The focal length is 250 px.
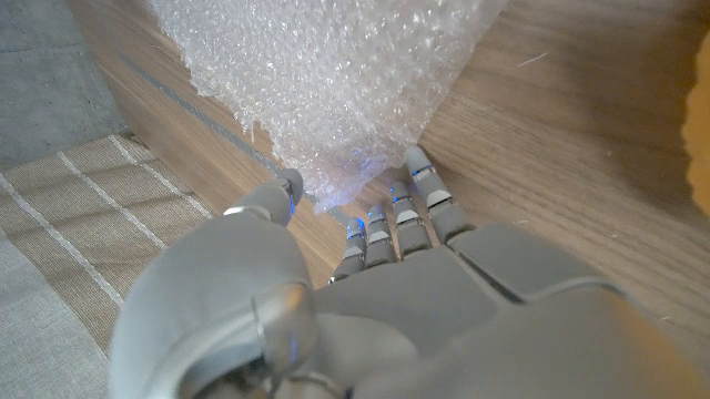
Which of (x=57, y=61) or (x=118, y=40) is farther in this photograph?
(x=57, y=61)

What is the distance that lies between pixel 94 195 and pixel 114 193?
3.9cm

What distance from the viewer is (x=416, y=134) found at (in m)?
0.164

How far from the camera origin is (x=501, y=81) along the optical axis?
13.4 centimetres

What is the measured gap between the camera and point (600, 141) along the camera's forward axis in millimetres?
121

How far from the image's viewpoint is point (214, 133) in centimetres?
39.4

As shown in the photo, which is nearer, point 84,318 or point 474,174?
point 474,174

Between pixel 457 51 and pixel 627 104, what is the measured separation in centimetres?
7.7

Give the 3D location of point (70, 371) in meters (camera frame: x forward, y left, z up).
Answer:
(0.388, 0.438, -0.239)

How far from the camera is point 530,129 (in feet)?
0.447

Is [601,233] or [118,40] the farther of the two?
[118,40]

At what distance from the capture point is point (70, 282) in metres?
0.473

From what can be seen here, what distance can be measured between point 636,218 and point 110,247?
2.538 feet

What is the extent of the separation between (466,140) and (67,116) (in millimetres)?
966

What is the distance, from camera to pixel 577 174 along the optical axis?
5.23 inches

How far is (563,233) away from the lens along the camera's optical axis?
5.90 inches

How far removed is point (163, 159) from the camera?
0.674 meters

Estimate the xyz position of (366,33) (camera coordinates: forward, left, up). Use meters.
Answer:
(0.139, -0.010, 0.089)

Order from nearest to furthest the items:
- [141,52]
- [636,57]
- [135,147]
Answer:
[636,57] → [141,52] → [135,147]

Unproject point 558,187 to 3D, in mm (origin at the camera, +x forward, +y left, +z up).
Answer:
(141, -119, 10)

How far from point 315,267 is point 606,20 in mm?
370

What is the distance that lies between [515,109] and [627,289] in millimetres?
117

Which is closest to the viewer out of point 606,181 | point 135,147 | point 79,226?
point 606,181
